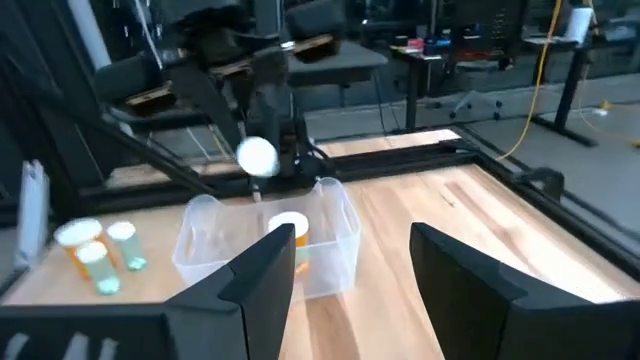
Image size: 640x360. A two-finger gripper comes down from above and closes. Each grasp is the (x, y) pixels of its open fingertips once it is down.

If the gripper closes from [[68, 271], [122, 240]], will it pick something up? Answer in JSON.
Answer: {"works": false, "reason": "blocked"}

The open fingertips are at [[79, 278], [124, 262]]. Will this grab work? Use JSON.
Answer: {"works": true}

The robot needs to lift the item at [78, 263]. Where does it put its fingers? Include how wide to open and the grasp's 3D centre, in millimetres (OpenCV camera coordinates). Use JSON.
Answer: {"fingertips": [[75, 282], [107, 234]], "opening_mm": 84, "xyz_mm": [-288, 94, 392]}

